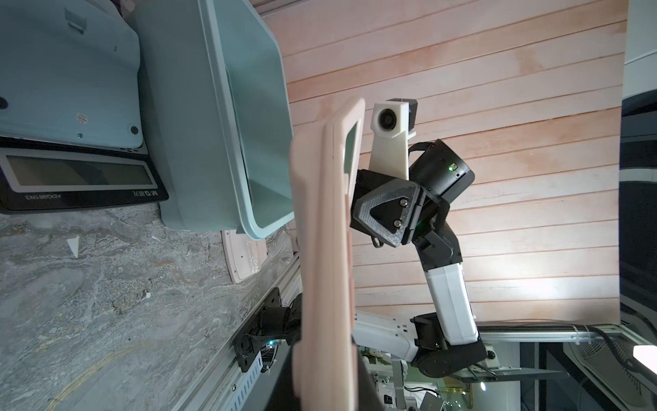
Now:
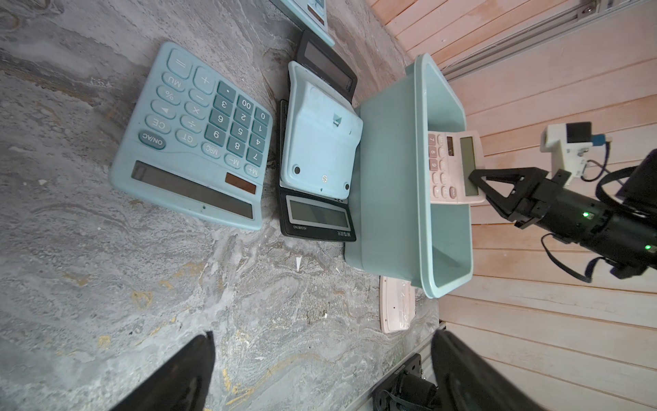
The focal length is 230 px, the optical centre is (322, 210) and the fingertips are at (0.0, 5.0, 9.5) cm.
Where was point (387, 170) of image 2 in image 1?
[187, 105]
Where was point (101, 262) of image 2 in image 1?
out of view
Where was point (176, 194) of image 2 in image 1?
out of view
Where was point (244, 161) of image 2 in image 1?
out of view
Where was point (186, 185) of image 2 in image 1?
out of view
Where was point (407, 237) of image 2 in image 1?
[222, 183]
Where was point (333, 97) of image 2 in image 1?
out of view
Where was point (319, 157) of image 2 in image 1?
[56, 84]
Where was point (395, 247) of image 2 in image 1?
[213, 197]
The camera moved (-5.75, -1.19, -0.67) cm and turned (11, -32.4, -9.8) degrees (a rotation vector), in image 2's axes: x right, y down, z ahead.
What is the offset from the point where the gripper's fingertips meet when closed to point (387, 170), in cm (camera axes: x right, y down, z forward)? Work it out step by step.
Same point in image 1: (187, 105)
Lens distortion: small
With the camera's turn undone = (187, 105) rotated by (-11, 32.4, 9.8) degrees = (345, 157)
Shift in x = 345 - 387 = -42 px
Pixels from centre = 345 - 322 = 23 px
Depth = (focal length * move right - pixels from centre * move ahead) / shift = (230 * (-5.75) - 23 * (-0.67)) / (-42) = (-1322.5 - (-15.41)) / (-42) = -1307.09 / (-42) = 31.1 cm
Right of the camera ≈ 8.8 cm
Down from the camera ≈ -5.0 cm
From the fingertips = (right, down, depth) - fingertips = (8.8, -5.0, 31.1) - (0.0, 5.0, 9.5) = (8.8, -10.0, 21.6) cm
If I closed now, would that point be between the fingertips? no
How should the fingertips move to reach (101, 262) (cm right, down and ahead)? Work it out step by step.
Same point in image 1: out of view, so can't triangulate
Depth by eye ≈ 17.3 cm
Right of the camera ≈ -16.7 cm
Down from the camera ≈ 3.7 cm
From the fingertips = (right, down, depth) - fingertips = (-16.7, 3.7, 17.3) - (0.0, 5.0, 9.5) = (-16.7, -1.3, 7.8) cm
If I closed now, would that point be between the fingertips? no
